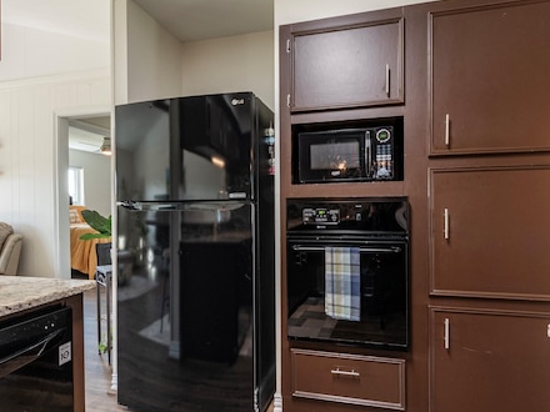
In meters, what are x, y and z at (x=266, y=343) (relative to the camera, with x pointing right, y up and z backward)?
(-0.05, -0.81, -2.15)

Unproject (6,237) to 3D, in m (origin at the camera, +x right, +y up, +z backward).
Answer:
(-3.00, -0.36, -4.07)

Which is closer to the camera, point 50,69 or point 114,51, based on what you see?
point 114,51

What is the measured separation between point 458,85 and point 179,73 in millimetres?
2127

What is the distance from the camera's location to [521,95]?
1.77 metres

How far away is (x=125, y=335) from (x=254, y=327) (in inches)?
31.9

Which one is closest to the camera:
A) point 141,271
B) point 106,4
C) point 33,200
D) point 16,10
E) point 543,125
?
point 543,125

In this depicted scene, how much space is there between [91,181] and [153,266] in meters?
8.48

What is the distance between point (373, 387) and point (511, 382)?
65 cm

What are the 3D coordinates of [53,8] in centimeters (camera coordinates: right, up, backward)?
(-197, 175, -325)

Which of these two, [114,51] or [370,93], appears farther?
[114,51]

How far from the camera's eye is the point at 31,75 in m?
4.21

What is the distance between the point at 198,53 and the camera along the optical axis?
305cm

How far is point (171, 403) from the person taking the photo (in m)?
2.04

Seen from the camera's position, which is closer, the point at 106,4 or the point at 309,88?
the point at 309,88

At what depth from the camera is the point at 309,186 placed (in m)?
2.05

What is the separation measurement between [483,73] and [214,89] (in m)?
1.93

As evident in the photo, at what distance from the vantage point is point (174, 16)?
8.72ft

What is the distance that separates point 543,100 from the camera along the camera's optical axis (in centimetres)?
175

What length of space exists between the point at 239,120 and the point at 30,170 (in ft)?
11.5

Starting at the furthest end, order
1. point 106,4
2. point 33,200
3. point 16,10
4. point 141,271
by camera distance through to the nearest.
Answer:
1. point 33,200
2. point 16,10
3. point 106,4
4. point 141,271

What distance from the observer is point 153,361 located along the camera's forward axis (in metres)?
2.08

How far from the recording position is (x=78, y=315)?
117 centimetres
